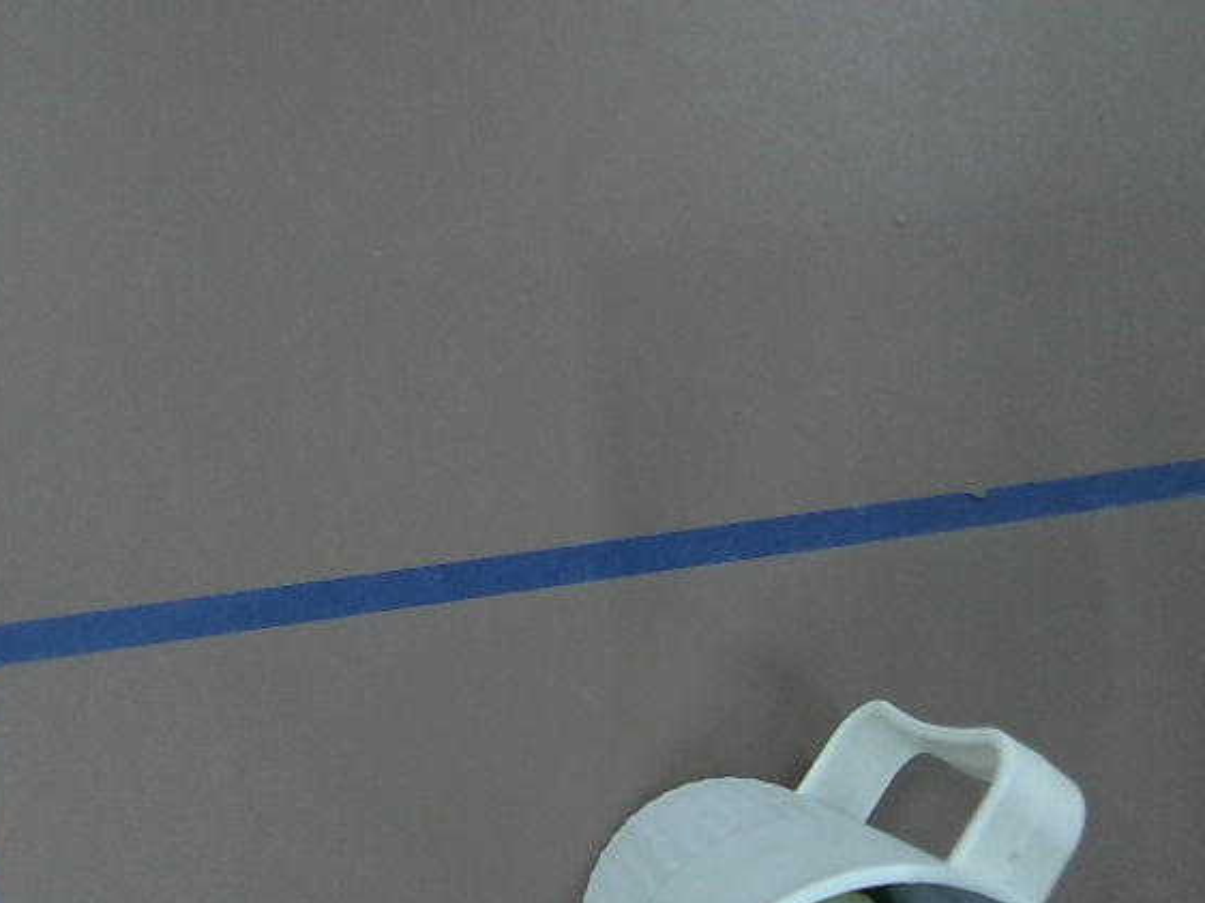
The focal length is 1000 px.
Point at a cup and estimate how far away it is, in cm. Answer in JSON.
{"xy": [721, 859], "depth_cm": 19.8}
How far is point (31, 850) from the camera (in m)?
0.242
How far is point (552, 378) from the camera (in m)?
0.261
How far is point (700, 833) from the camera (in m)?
0.213
